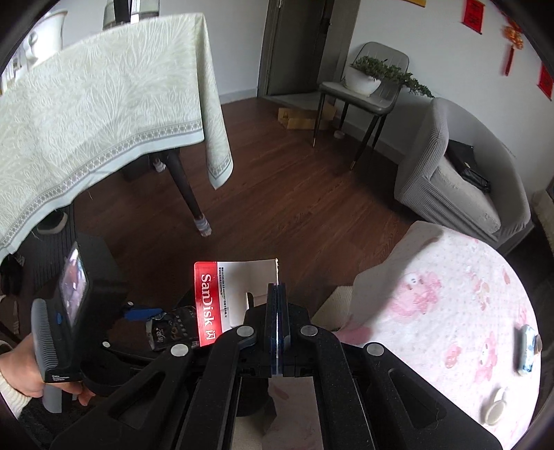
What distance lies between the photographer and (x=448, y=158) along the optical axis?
2.690 feet

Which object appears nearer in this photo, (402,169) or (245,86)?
(402,169)

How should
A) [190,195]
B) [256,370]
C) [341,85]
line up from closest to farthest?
[256,370] < [190,195] < [341,85]

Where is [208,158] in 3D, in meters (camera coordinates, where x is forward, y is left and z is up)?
(0.468, 0.162, 0.180)

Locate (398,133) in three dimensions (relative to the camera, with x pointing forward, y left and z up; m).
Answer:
(1.218, -0.867, 0.715)

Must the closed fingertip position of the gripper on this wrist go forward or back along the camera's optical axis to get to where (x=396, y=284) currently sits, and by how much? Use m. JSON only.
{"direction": "forward", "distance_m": 0.029}

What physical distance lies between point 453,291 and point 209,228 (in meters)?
0.757

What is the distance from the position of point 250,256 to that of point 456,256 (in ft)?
2.132

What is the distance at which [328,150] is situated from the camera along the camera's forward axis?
1.293 m

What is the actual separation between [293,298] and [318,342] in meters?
0.632

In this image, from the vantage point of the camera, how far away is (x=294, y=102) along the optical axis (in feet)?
6.081

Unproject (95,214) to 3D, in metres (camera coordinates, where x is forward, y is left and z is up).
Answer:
(0.770, 0.900, 0.096)

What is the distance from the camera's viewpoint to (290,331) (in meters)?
0.083

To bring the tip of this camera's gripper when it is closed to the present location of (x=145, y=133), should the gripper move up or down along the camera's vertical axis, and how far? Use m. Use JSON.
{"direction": "up", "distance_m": 0.232}

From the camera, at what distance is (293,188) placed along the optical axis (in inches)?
39.69

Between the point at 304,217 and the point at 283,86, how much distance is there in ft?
6.159

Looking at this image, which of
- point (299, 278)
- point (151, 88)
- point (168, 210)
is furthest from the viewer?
point (168, 210)

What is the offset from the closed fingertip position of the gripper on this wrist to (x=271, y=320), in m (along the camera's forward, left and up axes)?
(-0.043, 0.003, -0.001)

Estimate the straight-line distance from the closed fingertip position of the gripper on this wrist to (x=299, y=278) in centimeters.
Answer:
61.3

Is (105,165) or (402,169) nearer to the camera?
(105,165)

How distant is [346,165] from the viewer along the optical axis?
1.208 metres

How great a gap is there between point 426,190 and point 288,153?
2.602ft

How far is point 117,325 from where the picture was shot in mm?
523

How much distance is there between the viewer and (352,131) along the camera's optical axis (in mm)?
1468

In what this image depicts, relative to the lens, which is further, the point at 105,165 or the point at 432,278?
the point at 105,165

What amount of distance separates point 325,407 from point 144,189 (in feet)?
3.659

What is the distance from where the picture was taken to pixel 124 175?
0.884 metres
